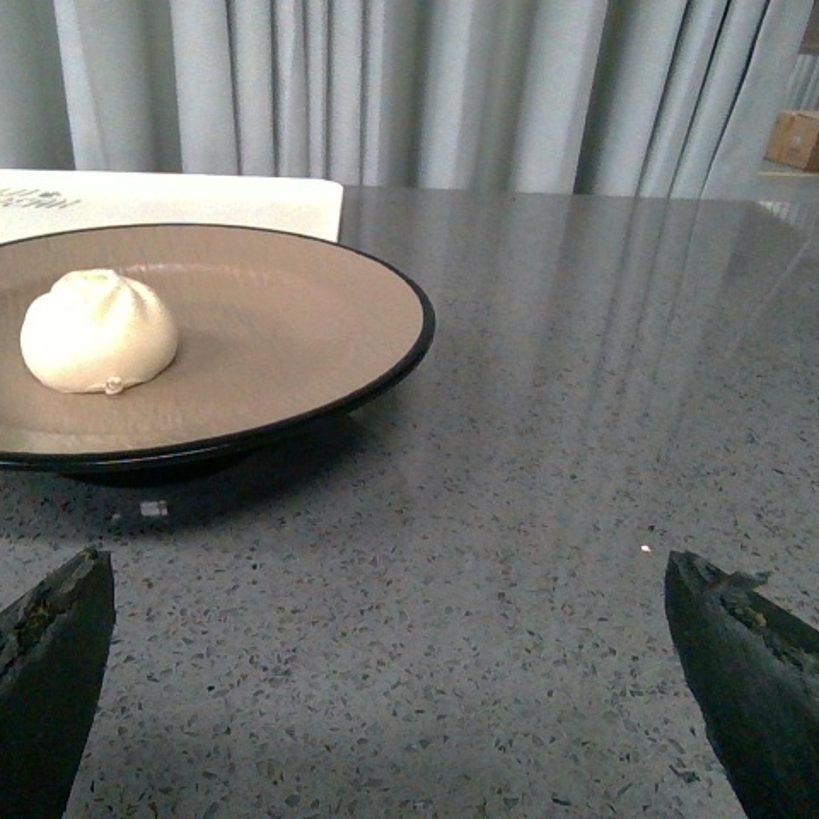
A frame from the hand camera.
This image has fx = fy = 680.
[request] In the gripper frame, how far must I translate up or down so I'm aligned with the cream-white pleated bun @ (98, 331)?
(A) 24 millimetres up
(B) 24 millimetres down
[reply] B
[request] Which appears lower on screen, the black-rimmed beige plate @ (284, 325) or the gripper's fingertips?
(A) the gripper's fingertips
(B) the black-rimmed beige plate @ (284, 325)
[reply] A
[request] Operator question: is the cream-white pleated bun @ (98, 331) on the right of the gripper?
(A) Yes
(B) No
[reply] B
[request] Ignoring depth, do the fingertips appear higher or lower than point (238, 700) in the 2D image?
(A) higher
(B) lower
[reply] A
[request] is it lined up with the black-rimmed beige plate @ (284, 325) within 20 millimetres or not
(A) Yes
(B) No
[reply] B
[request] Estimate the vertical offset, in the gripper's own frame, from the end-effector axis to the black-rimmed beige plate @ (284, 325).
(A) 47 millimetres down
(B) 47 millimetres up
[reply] A
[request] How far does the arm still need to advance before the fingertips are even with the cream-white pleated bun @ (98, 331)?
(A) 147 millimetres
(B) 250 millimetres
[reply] A
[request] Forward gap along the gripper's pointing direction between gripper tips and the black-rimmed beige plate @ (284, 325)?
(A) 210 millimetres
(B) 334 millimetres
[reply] A
